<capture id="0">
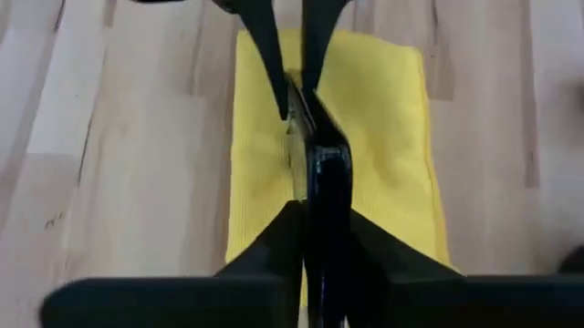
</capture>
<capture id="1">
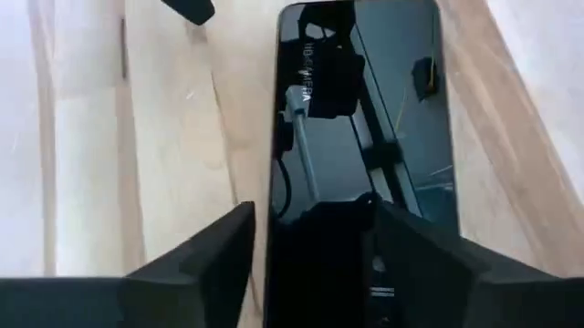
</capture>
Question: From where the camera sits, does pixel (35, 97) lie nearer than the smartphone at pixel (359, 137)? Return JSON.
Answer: {"value": false}

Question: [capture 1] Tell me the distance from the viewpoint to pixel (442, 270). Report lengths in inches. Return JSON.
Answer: {"value_in": 2.6}

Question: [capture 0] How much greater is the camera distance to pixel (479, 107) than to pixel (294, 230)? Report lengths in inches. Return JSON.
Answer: {"value_in": 6.0}

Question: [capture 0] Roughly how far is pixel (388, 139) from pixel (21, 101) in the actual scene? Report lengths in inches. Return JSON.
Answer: {"value_in": 11.1}

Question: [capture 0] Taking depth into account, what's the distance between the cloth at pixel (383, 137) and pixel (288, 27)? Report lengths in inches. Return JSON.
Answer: {"value_in": 4.7}

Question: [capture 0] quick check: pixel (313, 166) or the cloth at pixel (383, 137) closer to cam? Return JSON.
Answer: {"value": "pixel (313, 166)"}

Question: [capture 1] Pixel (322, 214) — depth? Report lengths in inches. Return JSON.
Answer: {"value_in": 4.6}

